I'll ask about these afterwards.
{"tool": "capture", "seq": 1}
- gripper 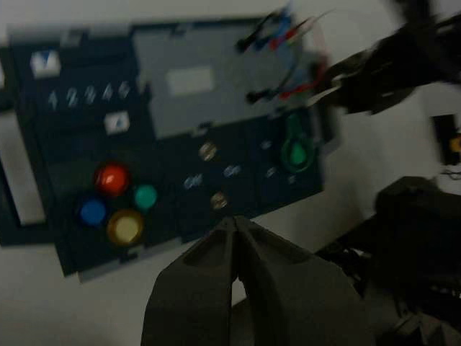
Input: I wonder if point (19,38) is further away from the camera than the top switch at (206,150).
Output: no
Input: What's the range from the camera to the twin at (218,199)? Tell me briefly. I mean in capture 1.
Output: Approximately 0.330 metres.
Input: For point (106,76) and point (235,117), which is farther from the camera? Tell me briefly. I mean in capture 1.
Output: Looks like point (235,117).
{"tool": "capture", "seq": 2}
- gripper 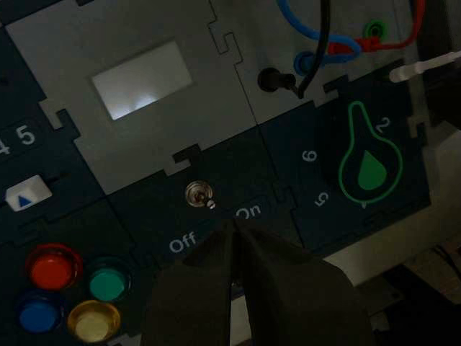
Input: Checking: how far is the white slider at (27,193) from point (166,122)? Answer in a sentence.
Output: I'd say 0.080 metres.
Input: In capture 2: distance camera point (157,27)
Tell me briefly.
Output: 0.156 metres.
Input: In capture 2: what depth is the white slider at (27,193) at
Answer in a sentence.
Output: The white slider at (27,193) sits about 0.152 metres away.
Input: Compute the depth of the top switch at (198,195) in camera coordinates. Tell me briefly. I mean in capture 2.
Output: 0.185 metres, roughly.
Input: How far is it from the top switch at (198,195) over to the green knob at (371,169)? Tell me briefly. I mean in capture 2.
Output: About 0.101 metres, straight-line.
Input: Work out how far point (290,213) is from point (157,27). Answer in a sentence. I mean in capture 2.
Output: The distance is about 0.133 metres.
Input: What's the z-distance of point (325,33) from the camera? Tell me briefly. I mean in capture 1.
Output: Close to 0.486 metres.
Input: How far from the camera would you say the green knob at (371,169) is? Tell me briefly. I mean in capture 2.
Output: 0.183 metres from the camera.
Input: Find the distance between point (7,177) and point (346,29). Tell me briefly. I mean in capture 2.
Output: Looks like 0.201 metres.
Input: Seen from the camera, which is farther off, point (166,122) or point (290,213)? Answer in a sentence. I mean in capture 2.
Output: Point (290,213) is the more distant one.
